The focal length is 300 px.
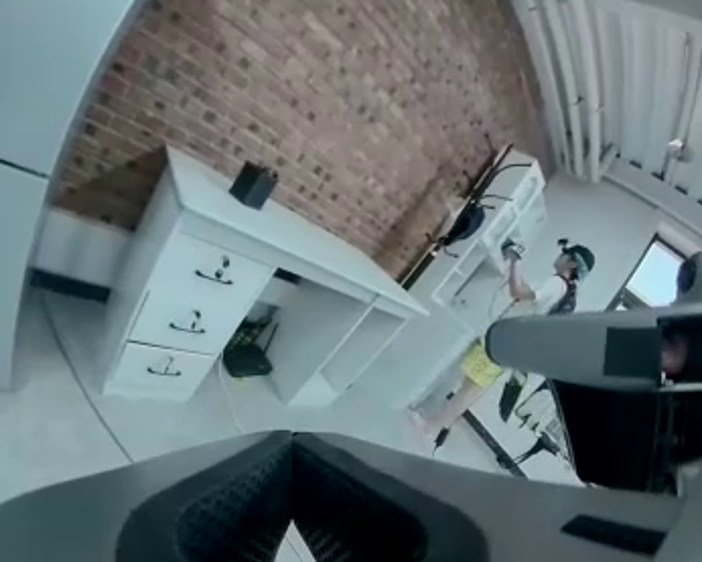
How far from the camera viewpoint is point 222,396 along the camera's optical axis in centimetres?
113.5

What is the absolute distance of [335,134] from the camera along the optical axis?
4.380ft

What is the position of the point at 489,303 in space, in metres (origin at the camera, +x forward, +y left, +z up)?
(2.773, -1.270, -0.199)

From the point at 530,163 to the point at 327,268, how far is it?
1.763 metres

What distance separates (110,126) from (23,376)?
869 mm

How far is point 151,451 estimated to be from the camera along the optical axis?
0.727 metres

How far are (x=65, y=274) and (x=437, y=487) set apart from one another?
1393 mm

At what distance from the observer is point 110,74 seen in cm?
67.3

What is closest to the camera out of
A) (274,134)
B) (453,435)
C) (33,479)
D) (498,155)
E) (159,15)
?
(33,479)

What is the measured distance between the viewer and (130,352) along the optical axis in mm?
724

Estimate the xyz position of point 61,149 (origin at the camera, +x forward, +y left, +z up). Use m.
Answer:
(0.368, 0.498, 0.243)

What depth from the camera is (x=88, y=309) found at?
3.116ft

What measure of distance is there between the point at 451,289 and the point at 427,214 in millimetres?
574

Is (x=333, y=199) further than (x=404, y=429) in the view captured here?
No

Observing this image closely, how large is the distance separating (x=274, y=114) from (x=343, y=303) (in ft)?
2.751

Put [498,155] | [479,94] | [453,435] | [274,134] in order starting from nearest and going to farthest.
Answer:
[274,134] < [479,94] < [498,155] < [453,435]

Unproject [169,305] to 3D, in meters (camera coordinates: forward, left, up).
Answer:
(0.727, 0.484, -0.067)

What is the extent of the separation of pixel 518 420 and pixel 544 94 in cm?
281.2

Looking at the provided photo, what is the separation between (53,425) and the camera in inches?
21.78

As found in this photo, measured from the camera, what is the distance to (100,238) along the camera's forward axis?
915 millimetres

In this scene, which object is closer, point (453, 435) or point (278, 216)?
point (278, 216)

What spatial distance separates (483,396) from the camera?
289.6 cm

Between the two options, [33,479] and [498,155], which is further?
[498,155]
